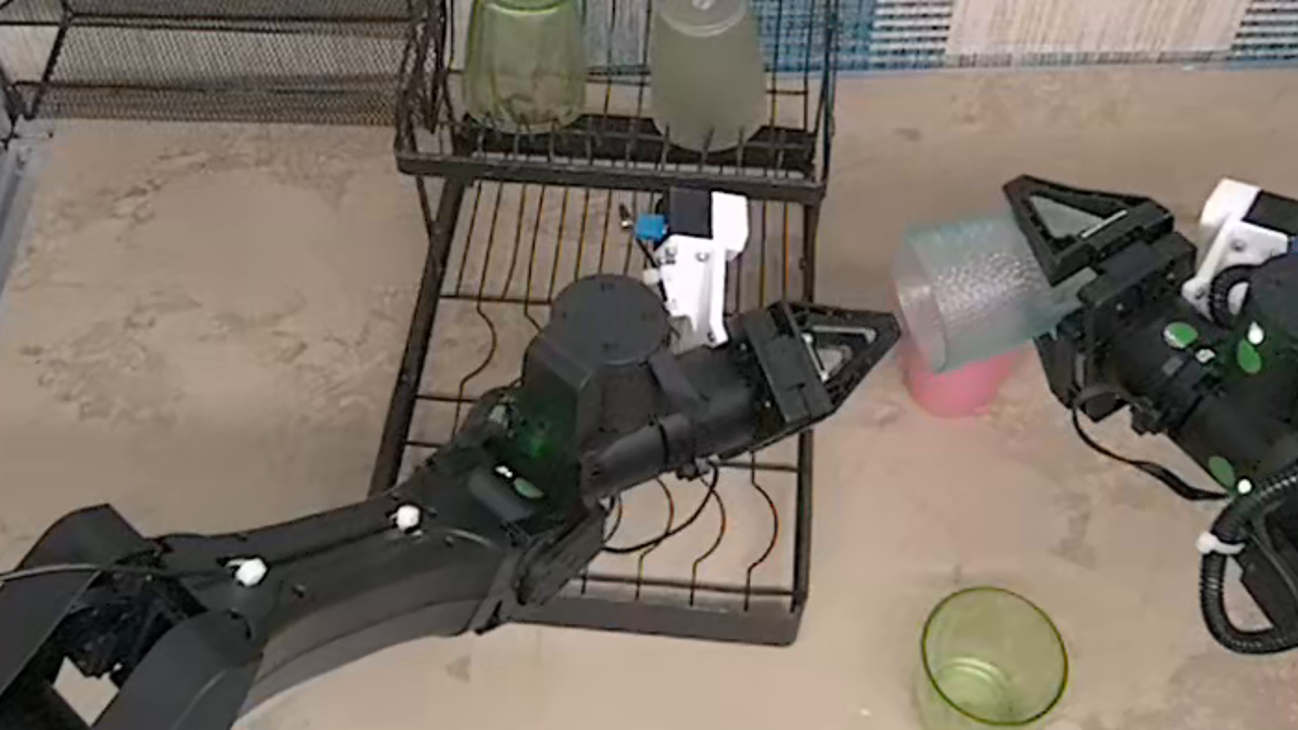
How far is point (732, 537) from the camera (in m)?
0.950
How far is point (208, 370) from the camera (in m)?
1.060
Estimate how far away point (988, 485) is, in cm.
98.8
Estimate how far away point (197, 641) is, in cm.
47.4
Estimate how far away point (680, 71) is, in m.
0.929
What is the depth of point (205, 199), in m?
1.166
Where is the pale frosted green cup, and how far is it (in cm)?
(708, 23), 85.6 cm
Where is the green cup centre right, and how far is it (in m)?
(994, 664), 0.895 m
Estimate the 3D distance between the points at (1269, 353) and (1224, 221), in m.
0.154
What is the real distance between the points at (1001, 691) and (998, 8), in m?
0.604
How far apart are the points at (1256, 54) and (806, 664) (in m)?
0.723
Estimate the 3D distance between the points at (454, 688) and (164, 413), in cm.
30.4
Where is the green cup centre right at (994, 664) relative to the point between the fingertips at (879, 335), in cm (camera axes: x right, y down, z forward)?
9.0, 21.6, 9.1
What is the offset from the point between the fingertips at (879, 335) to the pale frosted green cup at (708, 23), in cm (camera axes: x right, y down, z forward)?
-9.4, -18.5, 5.2
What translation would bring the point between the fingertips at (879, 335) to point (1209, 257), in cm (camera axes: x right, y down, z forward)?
15.4, -4.7, -8.3
